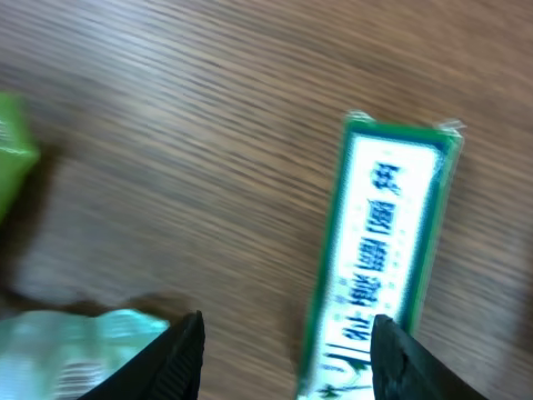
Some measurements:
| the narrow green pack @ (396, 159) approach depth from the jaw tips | 3 cm |
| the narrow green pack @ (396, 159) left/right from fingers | right by 3 cm |
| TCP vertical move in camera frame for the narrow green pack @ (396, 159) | up |
